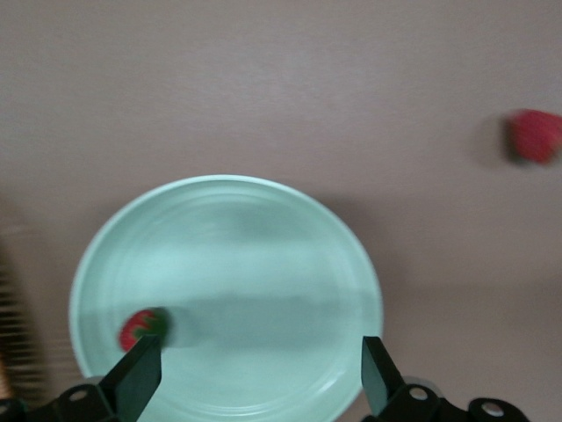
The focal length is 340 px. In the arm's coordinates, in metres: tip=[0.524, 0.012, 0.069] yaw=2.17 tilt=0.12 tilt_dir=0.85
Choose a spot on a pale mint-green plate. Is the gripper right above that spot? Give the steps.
Pale mint-green plate: at (266, 283)
Going straight down, the gripper lands at: (265, 283)
Offset right in the picture ≈ 0.001 m
Offset up in the picture ≈ 0.001 m
Picture right, in the arm's axes = (cos(yaw), sin(yaw)) = (cos(2.17), sin(2.17)) = (-0.564, 0.826)
Picture up, in the arm's axes = (-sin(yaw), cos(yaw)) = (-0.826, -0.564)
Move = offset right × picture right + offset up × picture up = 0.001 × (-0.564, 0.826) + 0.001 × (-0.826, -0.564) = (-0.001, 0.000) m
Goal = tip + move = (0.524, 0.012) + (-0.001, 0.000) = (0.523, 0.012) m
Length of the move = √((-0.001)² + 0.000²) = 0.001 m
Lined up (within 0.02 m)? 0.001 < 0.02, so yes
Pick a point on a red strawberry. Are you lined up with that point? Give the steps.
Red strawberry: at (536, 129)
Going straight down, the gripper lands at: (265, 283)
Offset right in the picture ≈ 0.177 m
Offset up in the picture ≈ 0.101 m
Picture right, in the arm's axes = (cos(yaw), sin(yaw)) = (cos(2.17), sin(2.17)) = (-0.564, 0.826)
Picture up, in the arm's axes = (-sin(yaw), cos(yaw)) = (-0.826, -0.564)
Move = offset right × picture right + offset up × picture up = 0.177 × (-0.564, 0.826) + 0.101 × (-0.826, -0.564) = (-0.183, 0.089) m
Goal = tip + move = (0.524, 0.012) + (-0.183, 0.089) = (0.341, 0.101) m
Length of the move = √((-0.183)² + 0.089²) = 0.203 m
Lined up (within 0.02 m)? 0.203 ≥ 0.02, so no
